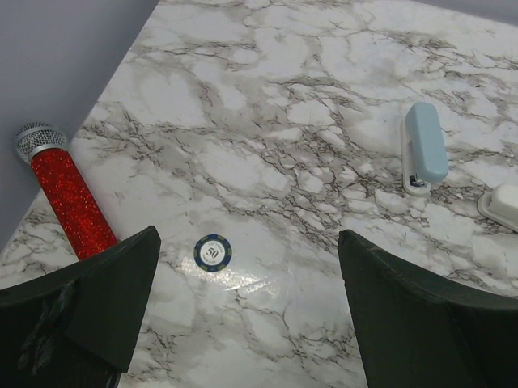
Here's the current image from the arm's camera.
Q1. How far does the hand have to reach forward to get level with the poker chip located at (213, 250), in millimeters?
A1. 91 mm

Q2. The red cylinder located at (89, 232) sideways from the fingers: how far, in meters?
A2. 0.163 m left

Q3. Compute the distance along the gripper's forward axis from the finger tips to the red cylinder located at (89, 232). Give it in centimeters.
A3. 9.2 cm

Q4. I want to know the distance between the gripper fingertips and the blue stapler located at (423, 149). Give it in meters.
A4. 0.268 m

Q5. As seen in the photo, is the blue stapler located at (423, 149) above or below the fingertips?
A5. Above

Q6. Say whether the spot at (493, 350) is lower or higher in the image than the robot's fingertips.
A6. Lower

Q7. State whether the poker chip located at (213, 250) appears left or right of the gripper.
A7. Left

